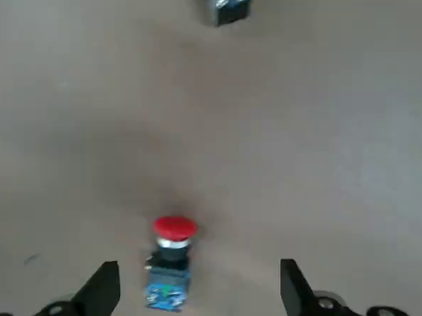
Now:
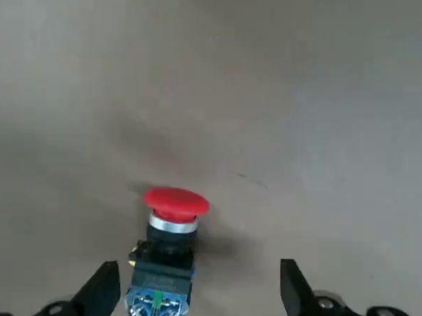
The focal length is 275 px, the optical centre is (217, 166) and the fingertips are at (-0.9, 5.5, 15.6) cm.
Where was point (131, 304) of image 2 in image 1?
[148, 294]
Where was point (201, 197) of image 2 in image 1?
[191, 222]
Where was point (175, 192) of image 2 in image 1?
[173, 220]
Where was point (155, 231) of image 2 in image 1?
[161, 247]
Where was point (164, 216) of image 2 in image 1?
[165, 237]
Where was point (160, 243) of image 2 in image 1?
[165, 254]
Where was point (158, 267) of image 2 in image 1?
[164, 270]
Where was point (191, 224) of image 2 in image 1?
[185, 241]
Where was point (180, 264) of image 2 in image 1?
[179, 267]
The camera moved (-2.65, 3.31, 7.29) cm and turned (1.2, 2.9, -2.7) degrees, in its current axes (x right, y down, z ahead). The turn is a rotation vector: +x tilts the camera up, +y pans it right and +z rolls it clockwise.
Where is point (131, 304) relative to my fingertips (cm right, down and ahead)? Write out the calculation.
Same point in image 1: (148, 294)
Lens distortion: small
Without the rotation = (148, 294) rotated by (-1.2, -2.9, 2.7) degrees = (126, 299)
Shift in x = 126 − 131 = -5 px, too small to triangulate
Estimated depth ≈ 14.2 cm
Right of the camera = (x − centre x) × depth / focal length = (131 − 217) × 14.2 / 275 = -4.4 cm
Down from the camera = (y − centre y) × depth / focal length = (304 − 166) × 14.2 / 275 = 7.1 cm
From the fingertips = (right, down, depth) − fingertips = (-4.4, 7.1, 14.2) − (-0.9, 5.5, 15.6) = (-3.5, 1.6, -1.4) cm
Between the fingers? maybe
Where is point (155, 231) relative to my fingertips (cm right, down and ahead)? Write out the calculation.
Same point in image 1: (161, 247)
Lens distortion: small
Without the rotation = (161, 247) rotated by (-1.2, -2.9, 2.7) degrees = (142, 251)
Shift in y = 251 − 231 = 20 px
Pixels from centre = 251 − 166 = 85 px
Depth = (focal length × move down − pixels from centre × move ahead) / shift = (275 × 3.31 − 85 × 7.29) / 20 = (910.25 − 619.65) / 20 = 290.6 / 20 = 14.5 cm
Right of the camera = (x − centre x) × depth / focal length = (155 − 217) × 14.5 / 275 = -3.3 cm
Down from the camera = (y − centre y) × depth / focal length = (231 − 166) × 14.5 / 275 = 3.4 cm
From the fingertips = (right, down, depth) − fingertips = (-3.3, 3.4, 14.5) − (-0.9, 5.5, 15.6) = (-2.4, -2.1, -1.1) cm
Between the fingers? no
